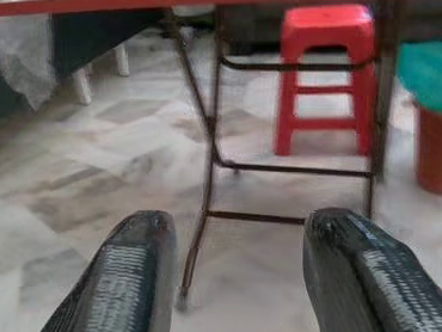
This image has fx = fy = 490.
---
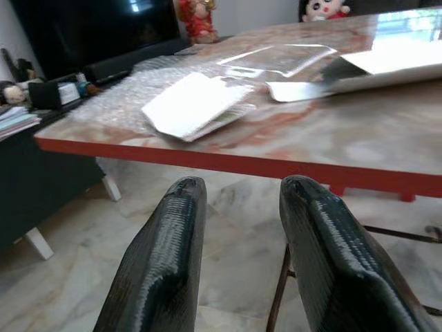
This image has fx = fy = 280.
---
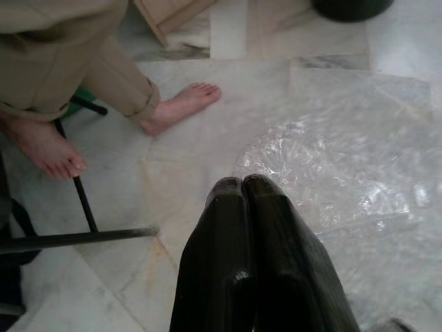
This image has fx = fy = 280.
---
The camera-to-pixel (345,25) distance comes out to eighty-three centimetres.
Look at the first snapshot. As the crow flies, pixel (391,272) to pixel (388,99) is one hundred five centimetres.
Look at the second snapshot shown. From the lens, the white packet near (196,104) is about thirty centimetres away.
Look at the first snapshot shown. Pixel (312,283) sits ten centimetres from the camera.
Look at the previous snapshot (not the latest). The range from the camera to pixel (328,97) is thirty centimetres.
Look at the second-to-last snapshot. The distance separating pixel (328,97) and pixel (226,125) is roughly twelve centimetres.
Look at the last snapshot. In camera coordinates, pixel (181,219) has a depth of seventy-two centimetres.
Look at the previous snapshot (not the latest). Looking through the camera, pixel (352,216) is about seven centimetres away.
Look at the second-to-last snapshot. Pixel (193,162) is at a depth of twenty-six centimetres.
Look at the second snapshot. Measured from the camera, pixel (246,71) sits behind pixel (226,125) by fourteen centimetres.
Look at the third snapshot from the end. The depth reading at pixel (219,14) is one hundred fourteen centimetres.
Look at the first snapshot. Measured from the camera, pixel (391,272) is seven centimetres away.
